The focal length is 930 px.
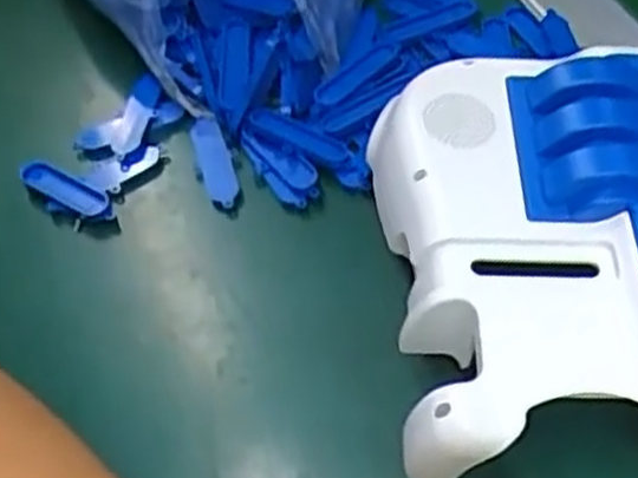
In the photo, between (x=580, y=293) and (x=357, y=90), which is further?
(x=357, y=90)

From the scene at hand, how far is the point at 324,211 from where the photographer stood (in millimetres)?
421

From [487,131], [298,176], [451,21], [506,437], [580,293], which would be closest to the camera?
[506,437]

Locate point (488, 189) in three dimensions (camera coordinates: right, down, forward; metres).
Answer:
(0.063, -0.018, 0.342)

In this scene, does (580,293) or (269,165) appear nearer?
(580,293)

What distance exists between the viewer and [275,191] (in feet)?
1.408

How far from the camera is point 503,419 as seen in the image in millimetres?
289

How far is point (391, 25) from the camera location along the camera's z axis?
0.474m

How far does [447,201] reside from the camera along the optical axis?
0.345 meters

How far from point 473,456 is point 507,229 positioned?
0.277ft

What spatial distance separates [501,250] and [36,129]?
0.293m

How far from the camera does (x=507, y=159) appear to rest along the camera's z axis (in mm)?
347

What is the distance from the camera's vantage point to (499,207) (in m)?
0.338

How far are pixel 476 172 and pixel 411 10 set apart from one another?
0.506ft

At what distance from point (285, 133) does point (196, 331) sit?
0.336 ft

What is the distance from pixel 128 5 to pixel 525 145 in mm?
211

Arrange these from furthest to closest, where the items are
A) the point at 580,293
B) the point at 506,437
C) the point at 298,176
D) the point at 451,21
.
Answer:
the point at 451,21 → the point at 298,176 → the point at 580,293 → the point at 506,437

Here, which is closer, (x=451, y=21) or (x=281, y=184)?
(x=281, y=184)

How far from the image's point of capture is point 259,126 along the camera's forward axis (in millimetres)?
446

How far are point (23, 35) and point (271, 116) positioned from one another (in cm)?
16.7

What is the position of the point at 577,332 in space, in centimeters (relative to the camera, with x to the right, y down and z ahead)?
(8.6, 3.1, 30.8)

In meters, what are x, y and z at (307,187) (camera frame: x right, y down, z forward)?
(-0.005, -0.023, 0.417)

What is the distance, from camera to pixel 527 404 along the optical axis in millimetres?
293
